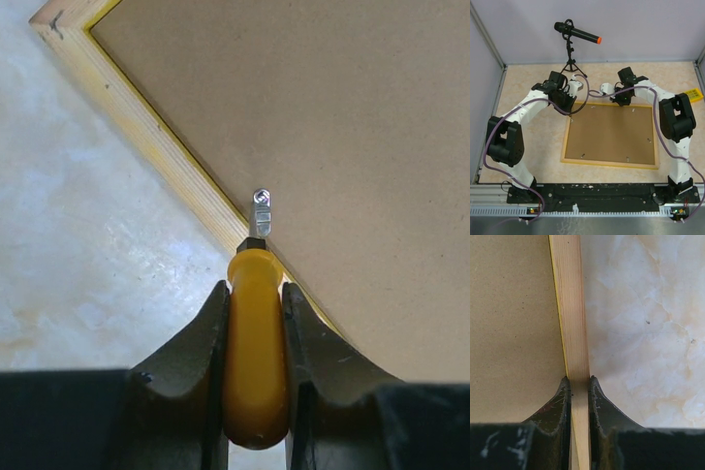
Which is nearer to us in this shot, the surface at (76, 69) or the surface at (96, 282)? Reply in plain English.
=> The surface at (76, 69) and the surface at (96, 282) differ in depth, and the closer of them is the surface at (76, 69).
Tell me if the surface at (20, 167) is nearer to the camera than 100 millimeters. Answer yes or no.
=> No
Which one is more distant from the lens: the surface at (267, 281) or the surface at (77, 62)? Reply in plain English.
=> Between the surface at (267, 281) and the surface at (77, 62), the one lying at greater depth is the surface at (77, 62).
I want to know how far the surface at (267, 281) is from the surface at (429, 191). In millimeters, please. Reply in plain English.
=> As the crow flies, the surface at (267, 281) to the surface at (429, 191) is 126 millimeters.
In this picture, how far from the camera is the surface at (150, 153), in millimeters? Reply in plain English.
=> Relative to the camera, the surface at (150, 153) sits at a depth of 216 millimeters.
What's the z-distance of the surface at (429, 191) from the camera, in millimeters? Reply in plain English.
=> The surface at (429, 191) lies at roughly 217 millimeters from the camera.
